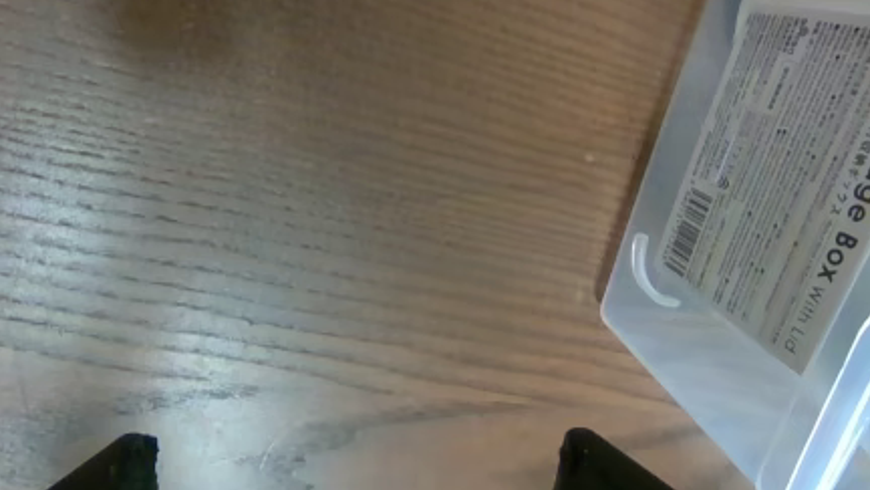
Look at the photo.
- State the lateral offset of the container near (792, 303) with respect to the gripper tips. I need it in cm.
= right: 9.7
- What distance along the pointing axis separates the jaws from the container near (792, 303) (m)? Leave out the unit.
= 0.051
